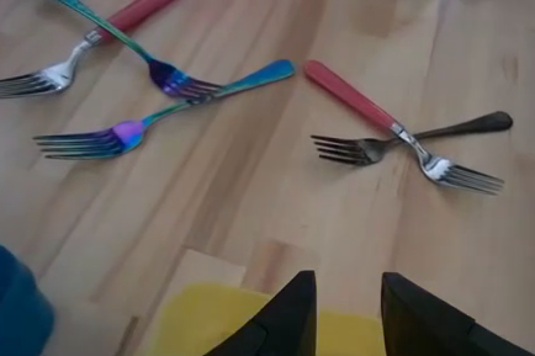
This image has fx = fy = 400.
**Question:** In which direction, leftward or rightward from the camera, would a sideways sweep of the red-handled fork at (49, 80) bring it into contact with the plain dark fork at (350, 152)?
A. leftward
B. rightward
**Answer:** B

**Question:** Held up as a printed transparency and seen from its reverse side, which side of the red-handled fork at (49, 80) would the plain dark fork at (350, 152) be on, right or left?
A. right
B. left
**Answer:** B

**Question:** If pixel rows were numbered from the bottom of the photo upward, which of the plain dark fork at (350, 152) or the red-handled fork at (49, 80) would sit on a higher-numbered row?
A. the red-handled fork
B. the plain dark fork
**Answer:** A

